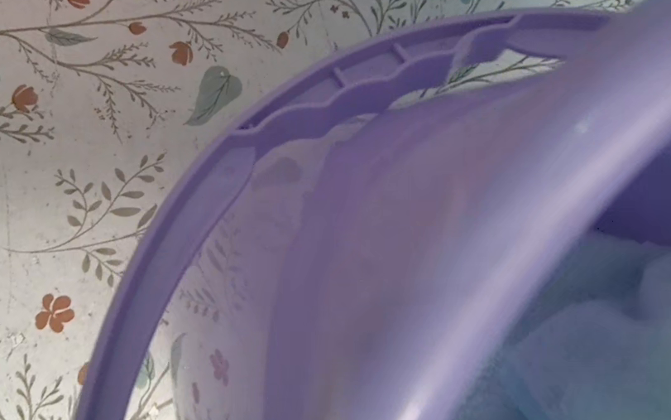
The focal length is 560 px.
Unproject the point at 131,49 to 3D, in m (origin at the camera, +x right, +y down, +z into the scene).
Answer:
(-0.099, -0.072, 0.250)

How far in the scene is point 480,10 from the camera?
31.6 centimetres

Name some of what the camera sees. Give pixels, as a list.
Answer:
- bucket (375, 272)

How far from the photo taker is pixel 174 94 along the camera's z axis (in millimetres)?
257

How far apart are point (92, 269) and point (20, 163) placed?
0.185 ft

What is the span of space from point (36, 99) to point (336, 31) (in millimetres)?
152

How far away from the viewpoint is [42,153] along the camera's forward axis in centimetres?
23.4

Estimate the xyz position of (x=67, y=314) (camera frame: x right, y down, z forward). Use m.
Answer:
(-0.121, 0.044, 0.236)

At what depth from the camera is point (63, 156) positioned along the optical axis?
0.24 metres

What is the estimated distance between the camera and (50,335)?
0.23 meters

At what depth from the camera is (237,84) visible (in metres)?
0.27

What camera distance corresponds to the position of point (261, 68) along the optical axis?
0.27 m

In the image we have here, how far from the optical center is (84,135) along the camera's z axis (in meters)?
0.24

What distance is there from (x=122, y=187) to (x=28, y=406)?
9.9cm

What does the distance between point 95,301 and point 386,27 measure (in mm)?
195
